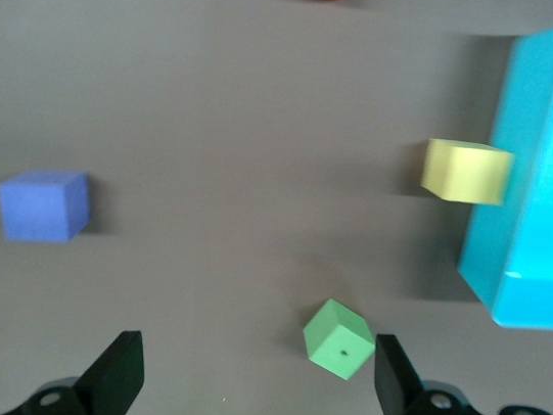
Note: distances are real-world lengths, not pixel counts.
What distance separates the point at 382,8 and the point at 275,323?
0.407 metres

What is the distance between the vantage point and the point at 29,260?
0.488 m

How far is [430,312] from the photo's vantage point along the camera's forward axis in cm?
54.4

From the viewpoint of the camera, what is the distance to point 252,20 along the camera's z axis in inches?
16.36

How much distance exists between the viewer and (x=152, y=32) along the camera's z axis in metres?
0.414

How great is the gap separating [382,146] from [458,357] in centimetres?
34.0

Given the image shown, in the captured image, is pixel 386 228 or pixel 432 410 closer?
pixel 432 410

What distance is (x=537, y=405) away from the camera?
0.610 meters

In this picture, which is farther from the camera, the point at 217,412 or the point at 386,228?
the point at 217,412

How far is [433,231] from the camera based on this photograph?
0.506 m

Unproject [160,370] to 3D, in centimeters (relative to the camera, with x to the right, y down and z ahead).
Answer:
(-15.8, 22.4, 55.0)

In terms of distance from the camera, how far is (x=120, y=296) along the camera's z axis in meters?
0.511

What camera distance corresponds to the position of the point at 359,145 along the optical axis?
1.524 feet

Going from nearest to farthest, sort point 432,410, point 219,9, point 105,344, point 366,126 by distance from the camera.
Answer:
1. point 432,410
2. point 219,9
3. point 366,126
4. point 105,344

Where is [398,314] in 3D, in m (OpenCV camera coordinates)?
(0.168, 0.147, 0.542)

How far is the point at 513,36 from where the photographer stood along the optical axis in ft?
1.422

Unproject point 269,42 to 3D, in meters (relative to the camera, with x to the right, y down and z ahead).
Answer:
(-0.008, -0.179, 0.423)

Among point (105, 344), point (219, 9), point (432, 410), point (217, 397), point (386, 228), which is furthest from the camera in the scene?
point (217, 397)

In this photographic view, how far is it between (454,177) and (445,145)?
0.041m

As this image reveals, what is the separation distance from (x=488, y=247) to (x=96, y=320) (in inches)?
19.51

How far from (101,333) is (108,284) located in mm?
75

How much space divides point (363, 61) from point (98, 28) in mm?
284
